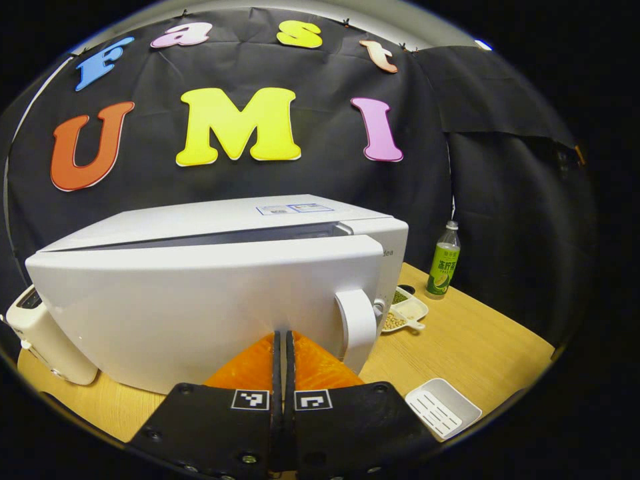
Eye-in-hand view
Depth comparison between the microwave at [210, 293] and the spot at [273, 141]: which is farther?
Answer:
The spot at [273, 141]
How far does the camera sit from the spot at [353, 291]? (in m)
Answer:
0.143 metres
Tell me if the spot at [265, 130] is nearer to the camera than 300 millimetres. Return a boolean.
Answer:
False
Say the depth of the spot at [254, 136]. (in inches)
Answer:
20.6 inches
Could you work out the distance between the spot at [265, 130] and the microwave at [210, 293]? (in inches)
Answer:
23.1 inches
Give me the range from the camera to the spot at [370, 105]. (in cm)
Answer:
63.1 centimetres
